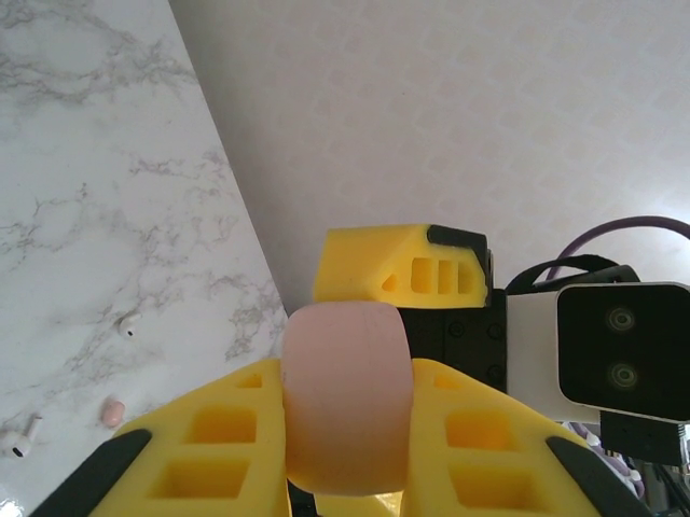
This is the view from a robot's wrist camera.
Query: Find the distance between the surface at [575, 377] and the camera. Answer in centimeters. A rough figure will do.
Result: about 15 centimeters
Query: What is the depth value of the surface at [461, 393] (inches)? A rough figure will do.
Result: about 3 inches
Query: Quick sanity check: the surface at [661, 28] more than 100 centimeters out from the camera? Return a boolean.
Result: false
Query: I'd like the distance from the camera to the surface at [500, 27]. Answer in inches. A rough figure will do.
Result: about 22 inches
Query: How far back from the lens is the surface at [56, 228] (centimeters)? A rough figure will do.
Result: about 38 centimeters
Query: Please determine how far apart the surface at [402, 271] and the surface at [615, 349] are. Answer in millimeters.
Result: about 83 millimeters
